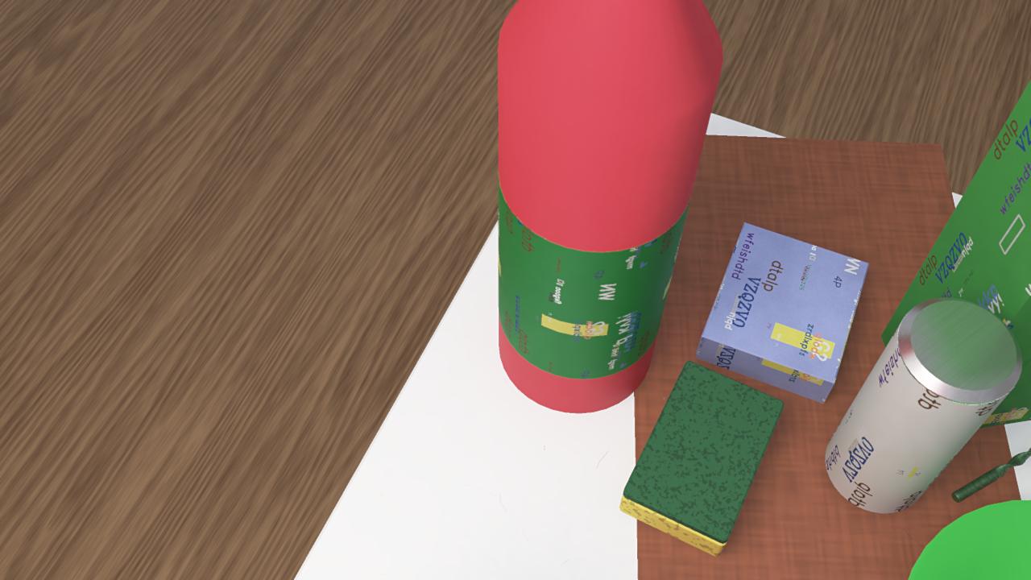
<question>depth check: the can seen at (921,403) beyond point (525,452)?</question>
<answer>No.</answer>
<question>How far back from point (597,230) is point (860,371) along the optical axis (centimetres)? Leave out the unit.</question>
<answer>15.9</answer>
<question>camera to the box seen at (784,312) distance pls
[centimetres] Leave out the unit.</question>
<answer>60.1</answer>
